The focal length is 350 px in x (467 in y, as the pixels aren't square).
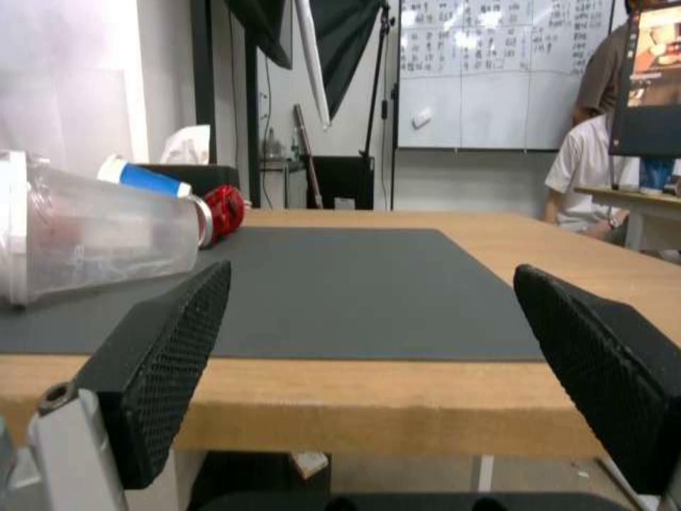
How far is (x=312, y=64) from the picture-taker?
1.239 m

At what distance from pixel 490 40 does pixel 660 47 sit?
60.13 inches

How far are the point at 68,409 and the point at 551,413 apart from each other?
0.634 feet

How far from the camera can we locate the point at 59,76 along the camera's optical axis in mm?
782

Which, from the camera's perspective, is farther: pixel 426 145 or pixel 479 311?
pixel 426 145

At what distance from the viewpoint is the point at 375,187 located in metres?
2.902

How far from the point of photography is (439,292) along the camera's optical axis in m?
0.327

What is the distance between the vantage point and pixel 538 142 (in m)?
2.527

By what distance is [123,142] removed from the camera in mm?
766

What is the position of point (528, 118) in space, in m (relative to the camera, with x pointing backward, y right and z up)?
(-2.502, 1.356, 0.756)

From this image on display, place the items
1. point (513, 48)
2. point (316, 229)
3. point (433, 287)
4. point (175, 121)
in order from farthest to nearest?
point (513, 48) > point (175, 121) > point (316, 229) > point (433, 287)

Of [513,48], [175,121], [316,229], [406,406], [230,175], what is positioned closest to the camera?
[406,406]

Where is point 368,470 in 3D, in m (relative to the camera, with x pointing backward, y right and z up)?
(-1.265, 0.097, -0.586)

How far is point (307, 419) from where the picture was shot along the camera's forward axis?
0.577 feet

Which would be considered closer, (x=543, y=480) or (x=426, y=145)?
(x=543, y=480)

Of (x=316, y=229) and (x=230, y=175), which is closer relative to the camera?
(x=316, y=229)

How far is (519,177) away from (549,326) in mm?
3216

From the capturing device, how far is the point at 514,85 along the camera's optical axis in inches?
96.97

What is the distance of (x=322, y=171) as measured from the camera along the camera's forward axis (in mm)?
2846

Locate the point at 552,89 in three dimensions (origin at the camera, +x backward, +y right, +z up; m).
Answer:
(-2.462, 1.515, 0.907)

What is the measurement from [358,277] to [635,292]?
0.267 m

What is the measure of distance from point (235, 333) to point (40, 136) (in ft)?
2.896

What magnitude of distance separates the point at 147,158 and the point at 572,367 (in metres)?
0.900
